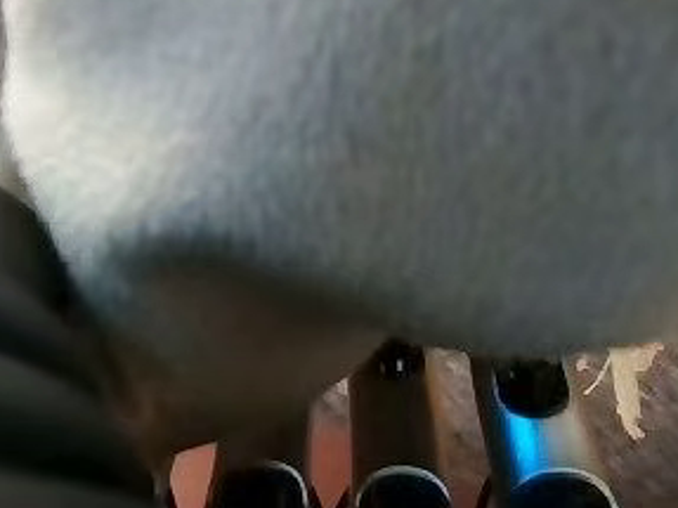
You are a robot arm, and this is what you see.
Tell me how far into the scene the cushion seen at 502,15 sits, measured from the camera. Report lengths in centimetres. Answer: 5.4cm
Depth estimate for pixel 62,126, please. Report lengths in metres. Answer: 0.064m
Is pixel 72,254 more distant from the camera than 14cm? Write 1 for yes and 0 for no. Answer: 0
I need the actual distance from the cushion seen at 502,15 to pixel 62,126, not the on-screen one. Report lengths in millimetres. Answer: 39mm
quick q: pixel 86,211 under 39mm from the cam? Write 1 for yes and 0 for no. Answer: 0
